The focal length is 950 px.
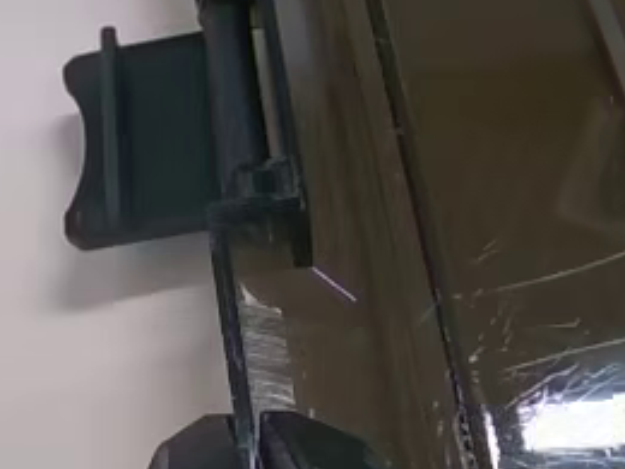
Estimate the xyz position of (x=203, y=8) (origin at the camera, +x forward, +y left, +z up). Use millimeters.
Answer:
(136, 16, 31)

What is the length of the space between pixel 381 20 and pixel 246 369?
0.182ft

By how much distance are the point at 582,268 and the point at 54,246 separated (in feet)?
0.23

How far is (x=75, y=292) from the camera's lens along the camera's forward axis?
126mm

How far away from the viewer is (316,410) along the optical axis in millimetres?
109

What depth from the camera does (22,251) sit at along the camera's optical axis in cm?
13.1

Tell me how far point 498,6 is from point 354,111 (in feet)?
0.09

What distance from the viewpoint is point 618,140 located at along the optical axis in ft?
0.42

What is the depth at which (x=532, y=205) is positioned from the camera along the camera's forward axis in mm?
124

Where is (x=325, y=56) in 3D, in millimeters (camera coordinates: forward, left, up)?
(137, -1, 24)

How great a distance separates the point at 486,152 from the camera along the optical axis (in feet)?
0.42

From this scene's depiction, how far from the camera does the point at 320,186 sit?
4.99 inches

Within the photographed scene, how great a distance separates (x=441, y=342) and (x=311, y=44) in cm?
4.9

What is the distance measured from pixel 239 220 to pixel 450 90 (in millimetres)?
37

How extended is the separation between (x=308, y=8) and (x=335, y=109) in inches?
0.72

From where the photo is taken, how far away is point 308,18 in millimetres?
141

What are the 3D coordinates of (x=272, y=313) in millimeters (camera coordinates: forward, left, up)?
(116, 5, -10)

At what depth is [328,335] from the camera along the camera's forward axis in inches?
4.52
